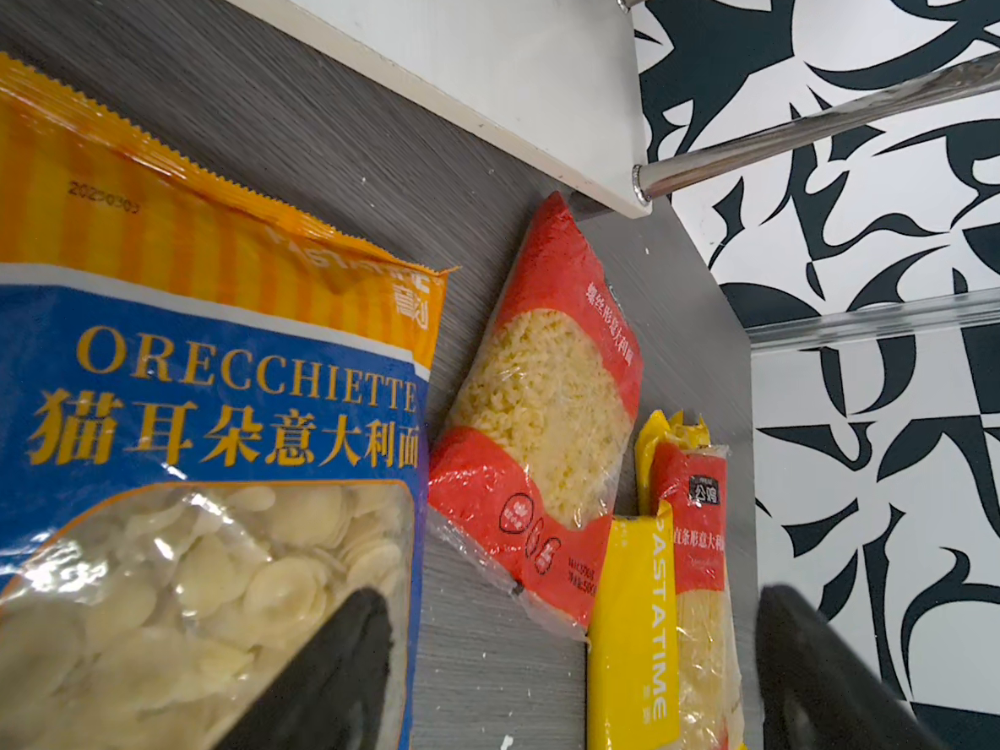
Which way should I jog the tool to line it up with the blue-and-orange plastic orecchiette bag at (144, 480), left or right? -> left
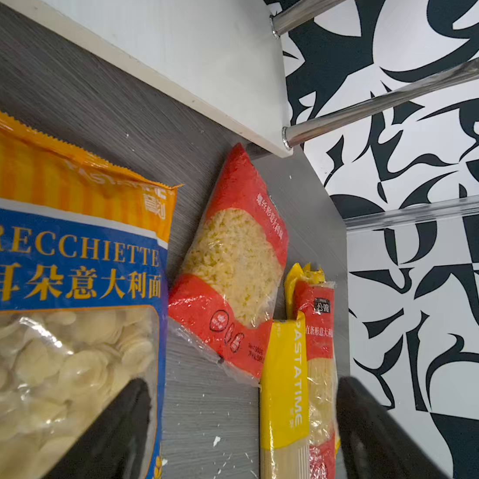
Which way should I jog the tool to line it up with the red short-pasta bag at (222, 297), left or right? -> left
